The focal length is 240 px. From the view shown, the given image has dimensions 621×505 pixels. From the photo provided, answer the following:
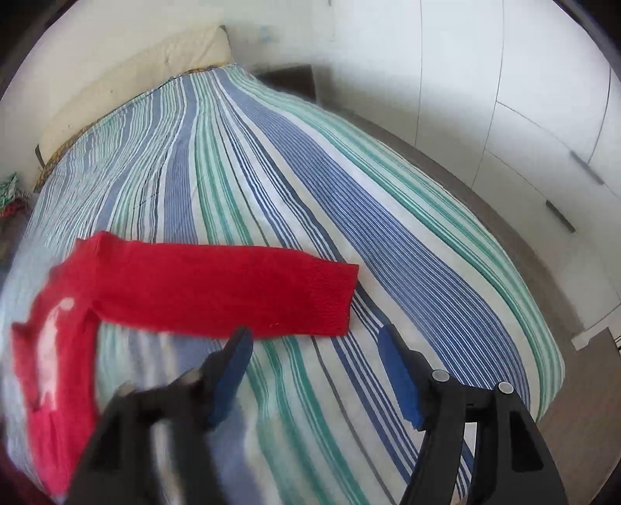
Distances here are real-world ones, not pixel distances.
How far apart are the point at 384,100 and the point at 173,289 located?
144.0cm

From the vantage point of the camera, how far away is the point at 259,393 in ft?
0.527

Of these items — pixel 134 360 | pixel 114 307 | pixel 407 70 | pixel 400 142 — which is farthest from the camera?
pixel 400 142

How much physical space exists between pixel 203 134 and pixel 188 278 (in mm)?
429

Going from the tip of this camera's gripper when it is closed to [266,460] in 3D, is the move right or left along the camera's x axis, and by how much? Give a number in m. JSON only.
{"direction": "left", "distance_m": 0.033}

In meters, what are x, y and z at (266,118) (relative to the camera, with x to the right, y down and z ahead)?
(-0.099, -0.306, 0.423)

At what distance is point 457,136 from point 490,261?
3.251 ft

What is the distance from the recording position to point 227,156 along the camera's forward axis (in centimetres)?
36.2

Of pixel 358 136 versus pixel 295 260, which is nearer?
pixel 295 260

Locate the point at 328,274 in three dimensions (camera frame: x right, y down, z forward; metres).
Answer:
(0.013, 0.008, 0.204)

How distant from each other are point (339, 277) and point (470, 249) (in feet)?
0.385

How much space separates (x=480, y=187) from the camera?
0.817 metres

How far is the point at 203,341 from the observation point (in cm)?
19.2

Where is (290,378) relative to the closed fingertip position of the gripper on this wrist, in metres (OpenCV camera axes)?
(-0.018, 0.047, 0.031)

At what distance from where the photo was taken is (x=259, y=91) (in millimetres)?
654

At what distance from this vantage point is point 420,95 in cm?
85.6

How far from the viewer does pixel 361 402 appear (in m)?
0.135

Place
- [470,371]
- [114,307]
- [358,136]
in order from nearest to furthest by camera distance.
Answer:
[470,371] → [114,307] → [358,136]

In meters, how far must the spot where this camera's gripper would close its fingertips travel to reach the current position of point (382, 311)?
0.071

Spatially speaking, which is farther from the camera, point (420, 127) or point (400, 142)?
point (400, 142)

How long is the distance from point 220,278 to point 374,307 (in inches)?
5.81

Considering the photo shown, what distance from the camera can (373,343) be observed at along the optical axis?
6.45 inches

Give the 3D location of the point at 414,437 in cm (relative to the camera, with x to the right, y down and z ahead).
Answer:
(6.4, 10.8, 11.1)

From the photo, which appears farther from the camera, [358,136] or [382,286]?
[358,136]

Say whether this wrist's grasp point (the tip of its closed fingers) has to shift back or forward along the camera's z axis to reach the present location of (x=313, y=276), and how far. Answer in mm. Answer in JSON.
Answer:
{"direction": "forward", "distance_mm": 77}

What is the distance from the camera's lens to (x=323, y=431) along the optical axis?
126 millimetres

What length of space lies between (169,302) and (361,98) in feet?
5.323
